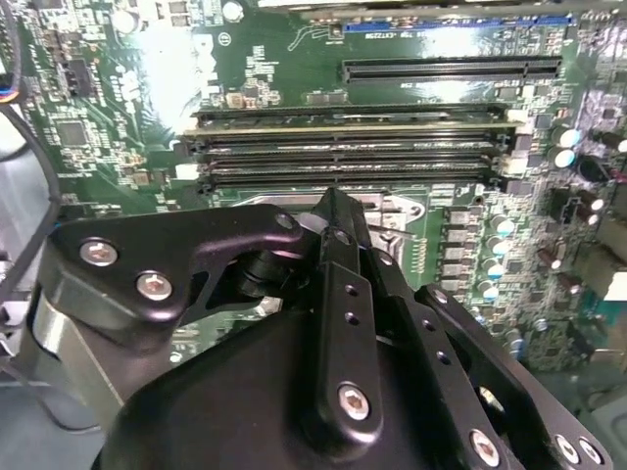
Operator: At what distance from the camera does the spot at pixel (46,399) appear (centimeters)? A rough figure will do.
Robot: It's roughly 25 centimeters from the lens.
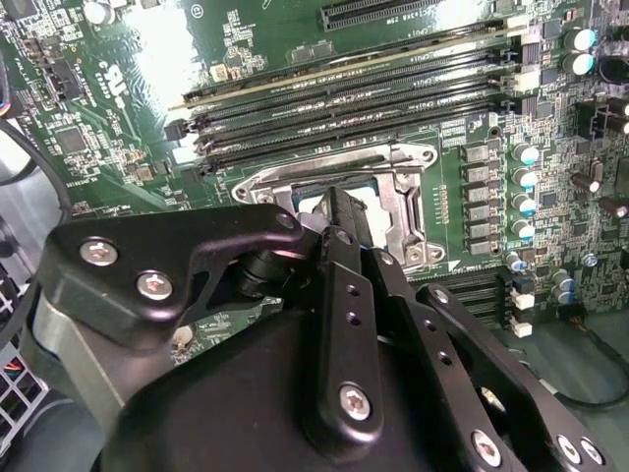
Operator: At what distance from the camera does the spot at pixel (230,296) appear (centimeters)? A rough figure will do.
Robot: It's roughly 11 centimeters from the lens.
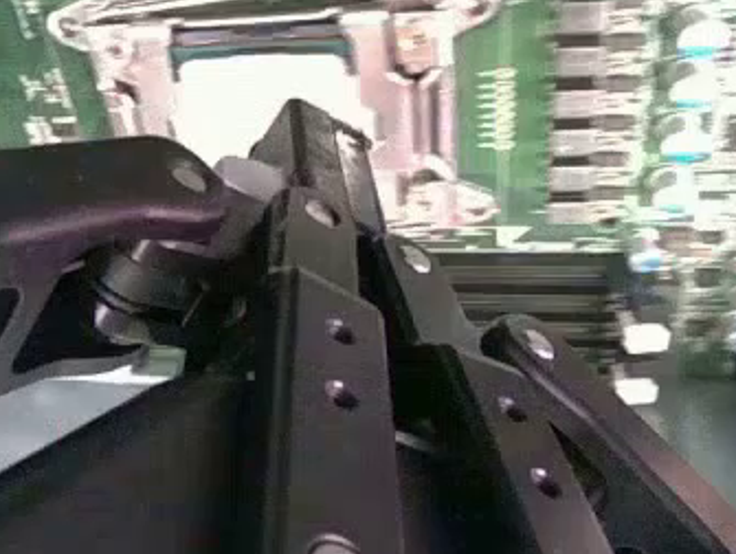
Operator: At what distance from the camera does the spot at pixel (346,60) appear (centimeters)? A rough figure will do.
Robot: It's roughly 21 centimeters from the lens.
